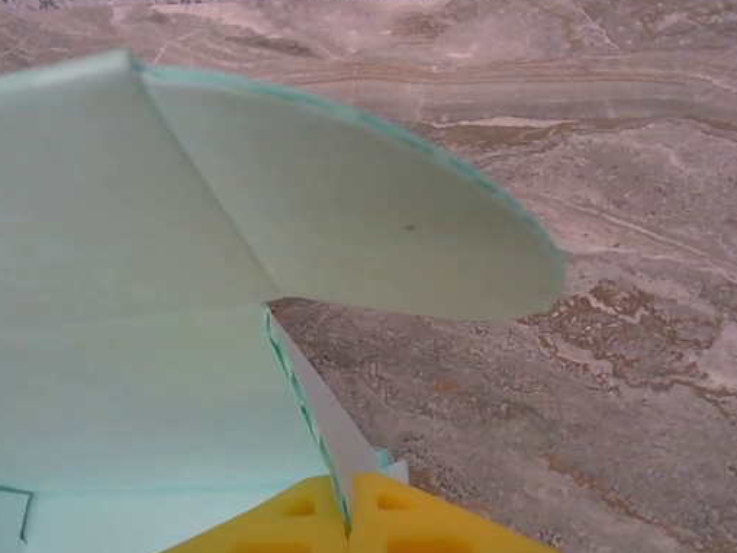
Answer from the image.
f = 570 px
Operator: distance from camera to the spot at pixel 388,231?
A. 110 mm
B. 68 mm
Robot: B
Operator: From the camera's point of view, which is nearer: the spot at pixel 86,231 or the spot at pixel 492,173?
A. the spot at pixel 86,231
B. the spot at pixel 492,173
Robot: A
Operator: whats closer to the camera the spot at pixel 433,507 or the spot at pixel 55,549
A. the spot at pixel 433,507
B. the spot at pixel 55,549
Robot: A
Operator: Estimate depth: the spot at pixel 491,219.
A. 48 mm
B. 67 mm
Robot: B
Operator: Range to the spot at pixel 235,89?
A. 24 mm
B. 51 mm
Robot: B
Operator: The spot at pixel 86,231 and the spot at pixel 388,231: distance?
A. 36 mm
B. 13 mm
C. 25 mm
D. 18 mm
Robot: A
